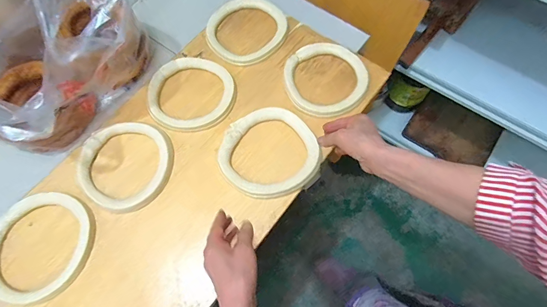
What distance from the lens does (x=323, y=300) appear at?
4.167ft

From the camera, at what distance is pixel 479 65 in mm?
1105

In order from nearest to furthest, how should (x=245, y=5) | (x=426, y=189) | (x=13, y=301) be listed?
(x=426, y=189) < (x=13, y=301) < (x=245, y=5)

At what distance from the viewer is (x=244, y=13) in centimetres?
78.5

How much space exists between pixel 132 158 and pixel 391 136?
3.686 feet

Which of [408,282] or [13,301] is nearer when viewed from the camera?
[13,301]

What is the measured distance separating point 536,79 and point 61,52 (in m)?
1.262

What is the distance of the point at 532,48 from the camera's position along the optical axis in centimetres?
100.4

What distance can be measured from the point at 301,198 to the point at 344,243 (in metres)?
0.240

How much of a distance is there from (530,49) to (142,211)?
1.159 metres

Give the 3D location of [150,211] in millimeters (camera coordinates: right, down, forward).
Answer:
(-225, 105, 613)

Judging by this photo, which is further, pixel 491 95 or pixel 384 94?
pixel 384 94

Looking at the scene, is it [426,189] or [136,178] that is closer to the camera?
[426,189]

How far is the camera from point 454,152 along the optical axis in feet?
4.589

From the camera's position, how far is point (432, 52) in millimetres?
1121

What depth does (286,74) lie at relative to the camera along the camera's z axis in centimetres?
71.2

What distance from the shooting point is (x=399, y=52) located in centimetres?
109.0

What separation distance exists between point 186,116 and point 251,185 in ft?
0.692

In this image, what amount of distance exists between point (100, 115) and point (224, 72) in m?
0.279

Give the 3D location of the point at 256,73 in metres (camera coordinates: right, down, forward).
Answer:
(-0.037, -0.177, 0.742)

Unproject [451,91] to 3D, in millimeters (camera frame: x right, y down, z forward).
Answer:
(551, -193, 1039)

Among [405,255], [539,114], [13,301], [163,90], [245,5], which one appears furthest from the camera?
[405,255]

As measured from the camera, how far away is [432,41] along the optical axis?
1.085 meters
